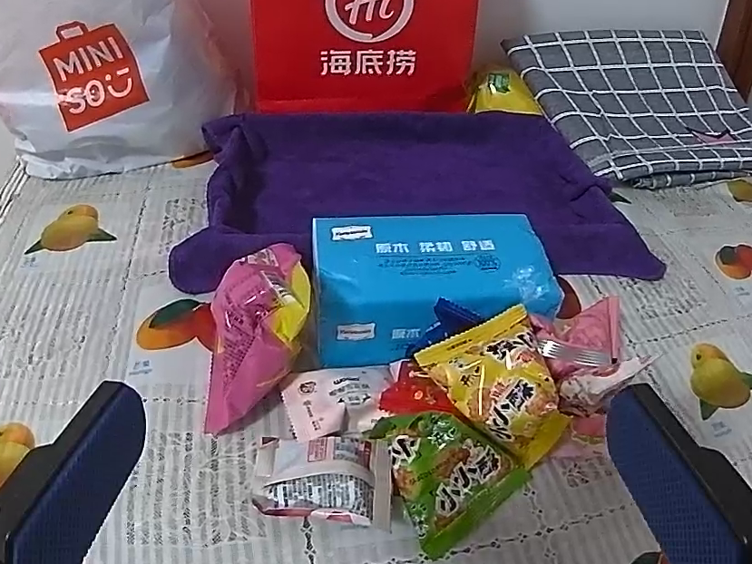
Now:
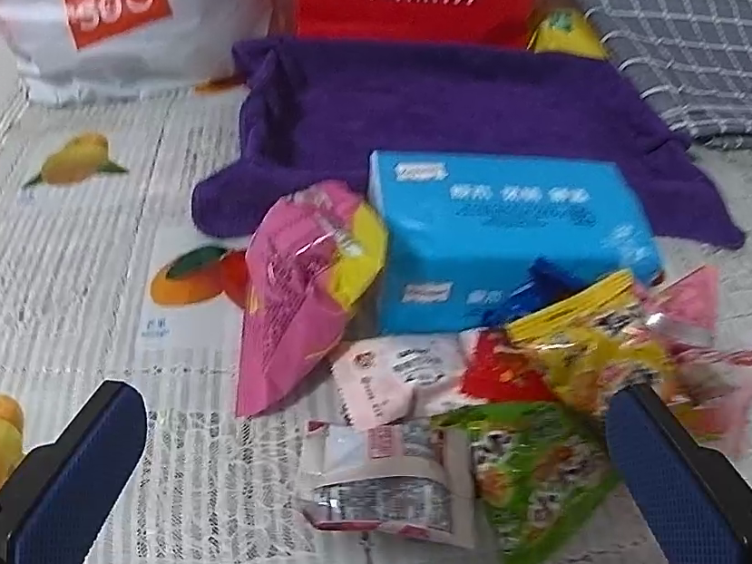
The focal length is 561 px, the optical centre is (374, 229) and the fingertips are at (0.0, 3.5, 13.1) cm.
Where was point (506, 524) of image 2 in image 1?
[420, 514]
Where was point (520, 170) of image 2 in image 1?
[437, 226]
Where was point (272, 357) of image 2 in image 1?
[230, 386]
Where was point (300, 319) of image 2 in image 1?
[251, 355]
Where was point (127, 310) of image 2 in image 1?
[117, 354]
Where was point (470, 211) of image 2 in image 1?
[391, 263]
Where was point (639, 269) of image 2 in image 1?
[539, 304]
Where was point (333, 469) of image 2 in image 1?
[280, 472]
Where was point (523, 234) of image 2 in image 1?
[435, 280]
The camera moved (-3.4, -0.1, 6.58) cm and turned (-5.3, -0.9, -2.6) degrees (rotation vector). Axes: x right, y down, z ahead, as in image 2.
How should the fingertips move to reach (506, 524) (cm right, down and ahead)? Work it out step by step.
In image 1: (420, 514)
Lens distortion: too large to triangulate
Estimated depth ≈ 20.5 cm
Right of the camera ≈ 5.5 cm
Down from the camera ≈ 12.3 cm
From the fingertips = (right, down, depth) - fingertips = (5.5, 12.3, 20.5) - (0.0, 3.5, 13.1) = (5.5, 8.8, 7.4) cm
Is that point where the fingertips would close? no
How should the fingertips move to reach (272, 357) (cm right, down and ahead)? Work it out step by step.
In image 1: (230, 386)
Lens distortion: too large to triangulate
Estimated depth ≈ 24.3 cm
Right of the camera ≈ -4.6 cm
Down from the camera ≈ 5.7 cm
From the fingertips = (right, down, depth) - fingertips = (-4.6, 5.7, 24.3) - (0.0, 3.5, 13.1) = (-4.6, 2.2, 11.2) cm
Is that point where the fingertips would close? no
